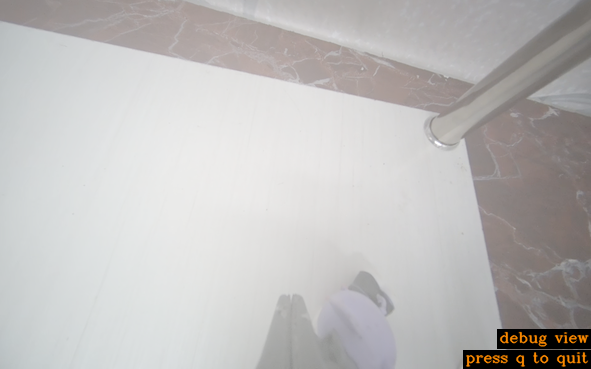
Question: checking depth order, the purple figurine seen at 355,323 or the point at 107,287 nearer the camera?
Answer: the purple figurine seen at 355,323

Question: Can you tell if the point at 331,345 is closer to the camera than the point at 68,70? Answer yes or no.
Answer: yes

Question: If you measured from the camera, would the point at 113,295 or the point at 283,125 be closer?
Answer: the point at 113,295

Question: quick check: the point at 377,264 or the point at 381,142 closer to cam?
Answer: the point at 377,264

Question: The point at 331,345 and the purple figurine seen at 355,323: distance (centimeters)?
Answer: ~1.3 cm

